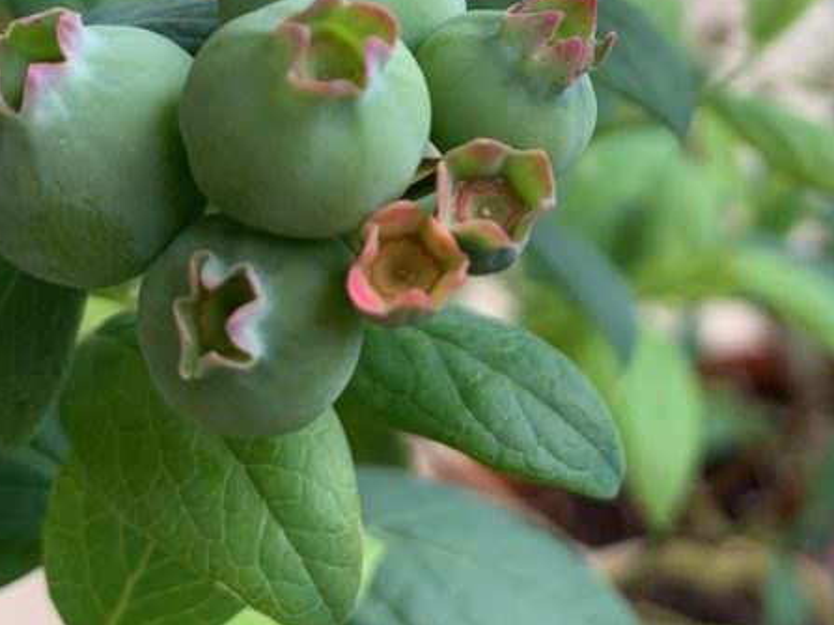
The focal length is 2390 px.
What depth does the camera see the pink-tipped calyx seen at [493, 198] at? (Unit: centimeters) 11.2
